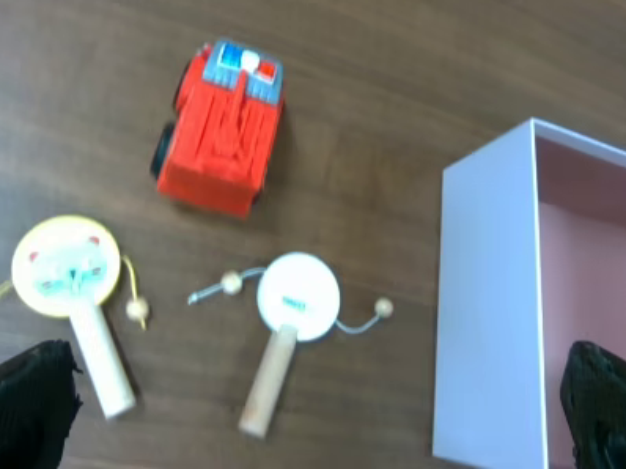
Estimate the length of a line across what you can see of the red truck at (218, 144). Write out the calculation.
Real size ≈ 8.8 cm
Edges: (195, 207), (253, 49)
Apparent size = √((253 − 195)² + (207 − 49)²) = 168 px
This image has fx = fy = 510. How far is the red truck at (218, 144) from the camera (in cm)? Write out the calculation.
Distance = focal length × real size ÷ apparent size = 510 × 8.8 ÷ 168 = 26.7 cm
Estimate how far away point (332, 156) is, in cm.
34.8
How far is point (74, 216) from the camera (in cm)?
27.4
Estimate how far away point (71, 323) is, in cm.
25.8
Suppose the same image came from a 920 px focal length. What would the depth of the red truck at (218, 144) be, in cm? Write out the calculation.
Distance = focal length × real size ÷ apparent size = 920 × 8.8 ÷ 168 = 48.2 cm
